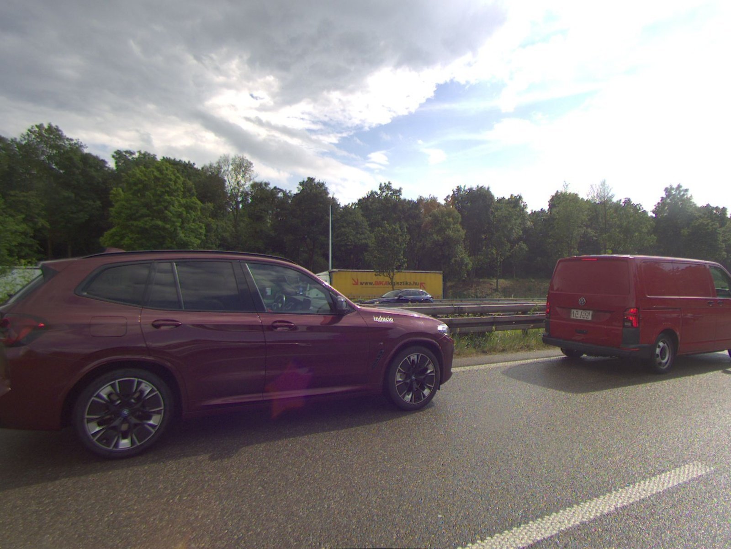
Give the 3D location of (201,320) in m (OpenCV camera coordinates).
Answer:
(-1.40, 0.38, 3.92)

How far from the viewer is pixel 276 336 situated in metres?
4.26

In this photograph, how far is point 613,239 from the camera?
7337 cm

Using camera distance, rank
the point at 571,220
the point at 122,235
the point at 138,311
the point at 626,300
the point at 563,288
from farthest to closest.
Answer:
the point at 571,220, the point at 122,235, the point at 563,288, the point at 626,300, the point at 138,311

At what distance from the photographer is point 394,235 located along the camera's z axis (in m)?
40.7

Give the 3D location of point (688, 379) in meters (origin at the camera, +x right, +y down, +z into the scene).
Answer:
(4.91, 1.54, 6.63)

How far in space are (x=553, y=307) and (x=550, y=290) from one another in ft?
1.03

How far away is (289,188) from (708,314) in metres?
64.0

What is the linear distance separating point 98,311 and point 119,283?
0.53m

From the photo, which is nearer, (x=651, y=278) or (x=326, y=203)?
(x=651, y=278)

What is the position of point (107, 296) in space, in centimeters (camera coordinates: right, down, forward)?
(-210, 17, 374)

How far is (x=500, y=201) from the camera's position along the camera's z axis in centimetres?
7566

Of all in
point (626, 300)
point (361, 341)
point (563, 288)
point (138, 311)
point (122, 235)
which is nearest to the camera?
point (138, 311)

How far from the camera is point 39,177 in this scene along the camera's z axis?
6118cm

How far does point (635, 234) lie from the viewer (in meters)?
71.1

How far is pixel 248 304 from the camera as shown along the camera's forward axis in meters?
4.26

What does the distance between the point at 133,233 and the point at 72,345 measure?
3151 centimetres

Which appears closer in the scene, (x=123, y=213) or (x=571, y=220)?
(x=123, y=213)

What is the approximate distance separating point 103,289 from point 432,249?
2334 inches

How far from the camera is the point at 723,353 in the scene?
8.97 m

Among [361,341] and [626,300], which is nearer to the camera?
[361,341]

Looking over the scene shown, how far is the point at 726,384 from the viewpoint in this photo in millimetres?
6364

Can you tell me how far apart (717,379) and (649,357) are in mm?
1061
